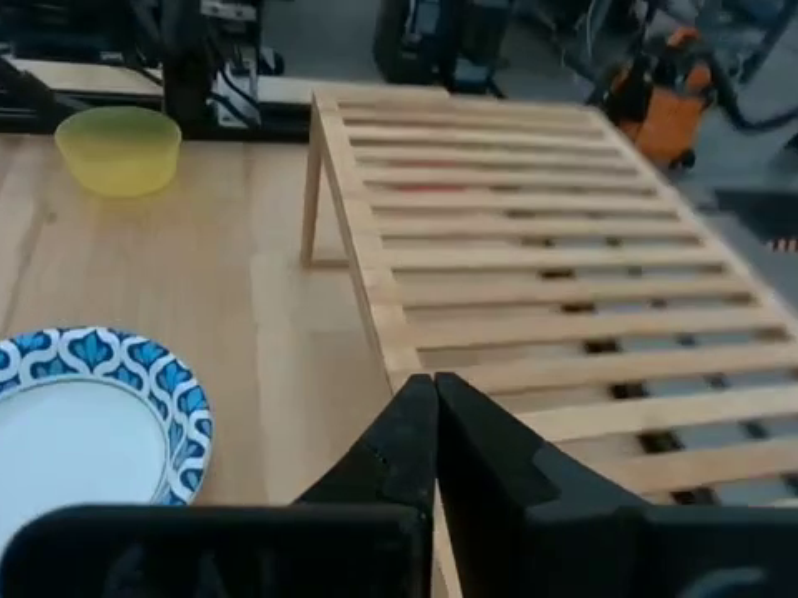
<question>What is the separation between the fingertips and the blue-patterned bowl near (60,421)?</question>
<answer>33.3 centimeters away.</answer>
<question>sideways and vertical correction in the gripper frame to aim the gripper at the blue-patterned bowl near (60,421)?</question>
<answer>Move the gripper 22.0 centimeters to the left and 14.1 centimeters down.</answer>
